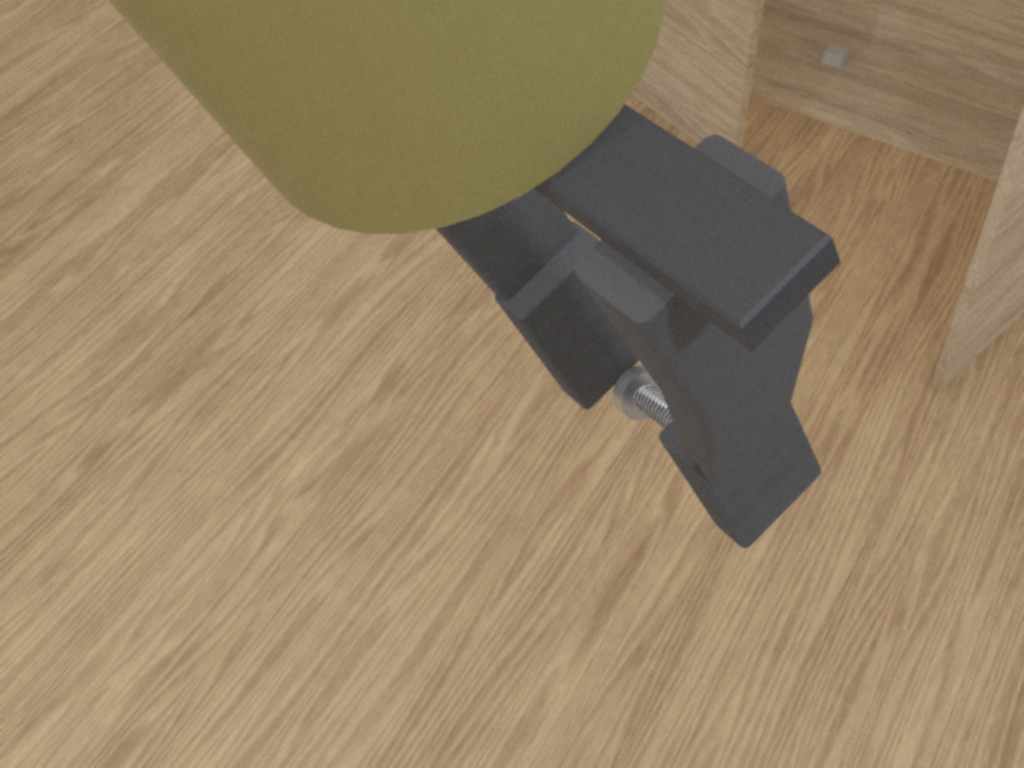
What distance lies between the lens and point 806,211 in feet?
5.780

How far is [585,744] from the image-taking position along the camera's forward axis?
4.034ft

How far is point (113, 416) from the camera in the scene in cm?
151.0

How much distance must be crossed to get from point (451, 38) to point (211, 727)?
118.9cm

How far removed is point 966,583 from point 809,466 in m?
1.188

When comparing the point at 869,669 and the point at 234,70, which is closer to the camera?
the point at 234,70

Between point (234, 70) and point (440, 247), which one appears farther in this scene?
point (440, 247)

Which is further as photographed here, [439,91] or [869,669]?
[869,669]

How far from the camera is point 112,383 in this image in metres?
1.546

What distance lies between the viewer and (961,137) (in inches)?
72.64

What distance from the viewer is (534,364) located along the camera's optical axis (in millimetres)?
1567

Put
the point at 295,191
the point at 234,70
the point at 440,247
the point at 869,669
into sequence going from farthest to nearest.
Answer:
the point at 440,247 → the point at 869,669 → the point at 295,191 → the point at 234,70

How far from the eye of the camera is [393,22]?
136 millimetres

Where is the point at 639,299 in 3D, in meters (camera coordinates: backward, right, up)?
(-0.156, 0.015, 0.010)

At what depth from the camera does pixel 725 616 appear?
1326 mm

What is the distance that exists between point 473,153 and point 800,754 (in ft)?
3.811

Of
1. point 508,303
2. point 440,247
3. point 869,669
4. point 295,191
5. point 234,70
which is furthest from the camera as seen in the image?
point 440,247

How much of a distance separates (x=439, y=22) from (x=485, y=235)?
11.0 cm

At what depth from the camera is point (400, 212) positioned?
0.532 ft

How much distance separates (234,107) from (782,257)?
0.064m

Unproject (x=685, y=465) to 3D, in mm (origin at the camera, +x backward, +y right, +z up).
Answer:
(-228, 30, -14)

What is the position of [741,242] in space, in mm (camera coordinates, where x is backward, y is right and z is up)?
(-147, 25, 16)

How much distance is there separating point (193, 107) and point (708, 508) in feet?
5.898
